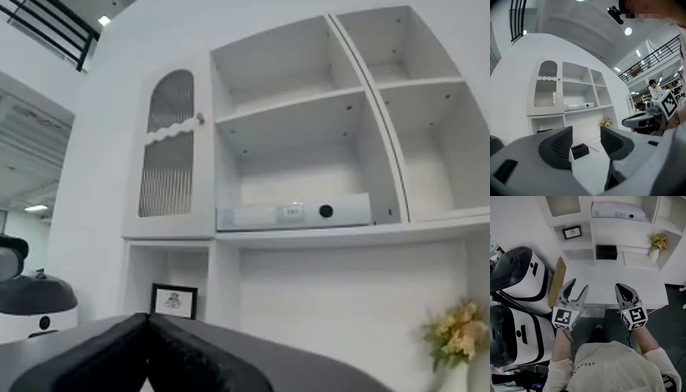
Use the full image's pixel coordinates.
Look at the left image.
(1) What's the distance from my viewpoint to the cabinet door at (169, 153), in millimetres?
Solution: 611 millimetres
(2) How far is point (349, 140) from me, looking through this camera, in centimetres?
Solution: 72.5 centimetres
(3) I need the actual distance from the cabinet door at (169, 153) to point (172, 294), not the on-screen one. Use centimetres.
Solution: 44.6 centimetres
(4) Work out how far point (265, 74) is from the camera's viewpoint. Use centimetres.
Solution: 83.4 centimetres
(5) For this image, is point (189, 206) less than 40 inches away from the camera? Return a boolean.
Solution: true
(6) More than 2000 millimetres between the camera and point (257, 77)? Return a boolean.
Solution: false
